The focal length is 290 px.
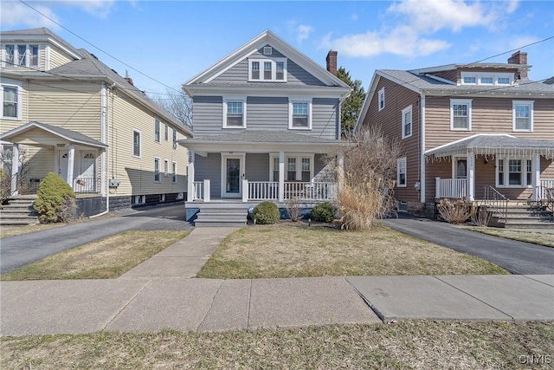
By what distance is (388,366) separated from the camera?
2.71m

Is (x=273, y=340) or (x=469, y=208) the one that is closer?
(x=273, y=340)

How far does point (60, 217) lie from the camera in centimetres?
1203

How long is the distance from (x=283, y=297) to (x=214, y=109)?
1264cm

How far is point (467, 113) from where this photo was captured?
15547mm

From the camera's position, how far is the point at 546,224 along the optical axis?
11.8 m

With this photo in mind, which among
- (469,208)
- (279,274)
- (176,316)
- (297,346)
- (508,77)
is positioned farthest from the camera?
(508,77)

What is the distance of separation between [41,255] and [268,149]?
28.8 ft

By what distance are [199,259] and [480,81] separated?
18102 mm

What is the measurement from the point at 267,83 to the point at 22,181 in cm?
1308

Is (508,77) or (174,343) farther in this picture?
(508,77)

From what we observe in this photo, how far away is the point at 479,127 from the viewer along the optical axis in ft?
51.0

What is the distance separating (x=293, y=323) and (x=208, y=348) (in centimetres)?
105

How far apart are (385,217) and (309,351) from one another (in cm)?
1254

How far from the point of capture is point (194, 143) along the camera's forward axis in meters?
12.7

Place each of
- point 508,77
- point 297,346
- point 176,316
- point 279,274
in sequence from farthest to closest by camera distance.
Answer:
point 508,77, point 279,274, point 176,316, point 297,346

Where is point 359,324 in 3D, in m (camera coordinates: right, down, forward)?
(1.01, 1.70, 3.51)

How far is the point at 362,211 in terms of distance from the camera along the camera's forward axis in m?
9.88

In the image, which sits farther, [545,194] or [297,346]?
[545,194]

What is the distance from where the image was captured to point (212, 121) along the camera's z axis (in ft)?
49.5

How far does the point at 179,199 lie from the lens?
1027 inches

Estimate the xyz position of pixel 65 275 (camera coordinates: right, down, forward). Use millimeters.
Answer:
(-3932, 1689, 5340)

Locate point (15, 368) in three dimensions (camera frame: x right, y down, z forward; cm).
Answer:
(-245, 172, 269)
